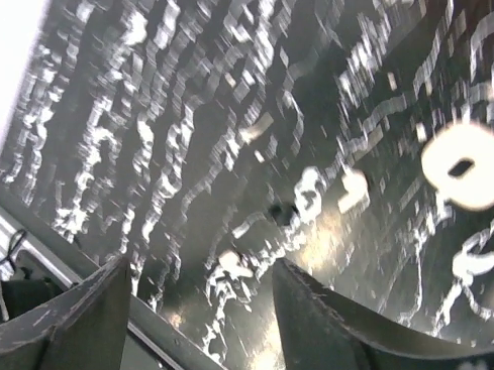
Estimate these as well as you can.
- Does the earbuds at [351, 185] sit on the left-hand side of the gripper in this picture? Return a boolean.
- False
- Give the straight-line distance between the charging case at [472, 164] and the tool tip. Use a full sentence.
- The gap between the jaw tips and the charging case at [472, 164] is about 23.4 centimetres.
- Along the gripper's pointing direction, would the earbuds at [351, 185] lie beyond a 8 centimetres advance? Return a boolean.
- True
